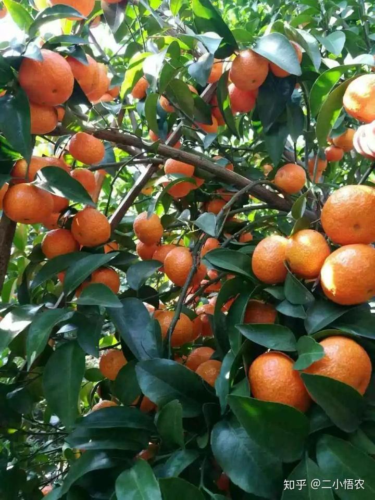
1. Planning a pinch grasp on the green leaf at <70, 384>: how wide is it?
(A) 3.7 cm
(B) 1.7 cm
(A)
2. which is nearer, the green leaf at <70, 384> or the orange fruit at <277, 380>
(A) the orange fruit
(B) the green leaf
(A)
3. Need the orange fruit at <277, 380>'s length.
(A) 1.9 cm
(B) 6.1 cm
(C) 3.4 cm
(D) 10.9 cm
(B)
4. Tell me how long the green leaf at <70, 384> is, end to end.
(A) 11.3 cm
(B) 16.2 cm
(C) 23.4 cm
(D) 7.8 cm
(D)
